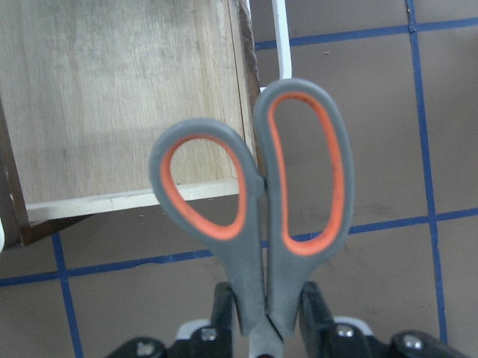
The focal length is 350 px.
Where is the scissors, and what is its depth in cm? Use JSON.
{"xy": [266, 311], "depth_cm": 14.7}
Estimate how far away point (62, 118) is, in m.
0.294
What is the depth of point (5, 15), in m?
0.283
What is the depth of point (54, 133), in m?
0.294
